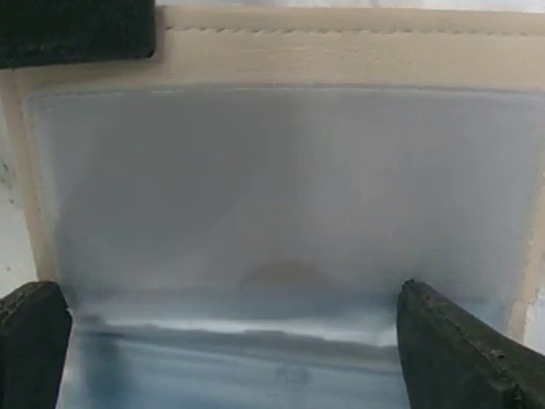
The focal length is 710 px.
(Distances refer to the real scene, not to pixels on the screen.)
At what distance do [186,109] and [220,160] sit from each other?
0.045ft

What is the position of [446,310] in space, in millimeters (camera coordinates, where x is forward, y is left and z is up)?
(123, -30, -18)

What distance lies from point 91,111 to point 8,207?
0.110ft

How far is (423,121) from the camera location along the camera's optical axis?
0.494 ft

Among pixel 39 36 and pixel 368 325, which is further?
pixel 368 325

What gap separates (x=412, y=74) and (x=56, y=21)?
7.6 centimetres

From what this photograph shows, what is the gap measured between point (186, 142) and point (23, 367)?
0.200 feet

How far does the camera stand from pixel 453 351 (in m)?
0.108

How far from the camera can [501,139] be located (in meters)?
0.149

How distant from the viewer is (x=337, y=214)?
0.155 metres

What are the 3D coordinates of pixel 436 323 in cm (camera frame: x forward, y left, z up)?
(11.8, -2.7, -2.0)

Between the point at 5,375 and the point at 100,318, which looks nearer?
the point at 5,375

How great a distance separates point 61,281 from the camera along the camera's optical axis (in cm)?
16.5

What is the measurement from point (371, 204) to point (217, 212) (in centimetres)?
3.4

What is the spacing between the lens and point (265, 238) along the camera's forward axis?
15.7cm

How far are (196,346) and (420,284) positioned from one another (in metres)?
0.054

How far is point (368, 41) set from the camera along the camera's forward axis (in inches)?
6.01

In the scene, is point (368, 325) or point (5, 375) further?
point (368, 325)

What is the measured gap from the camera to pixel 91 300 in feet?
0.538

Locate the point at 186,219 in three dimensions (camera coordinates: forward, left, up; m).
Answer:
(0.159, 0.019, -0.003)

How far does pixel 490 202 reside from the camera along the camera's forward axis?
15.0cm
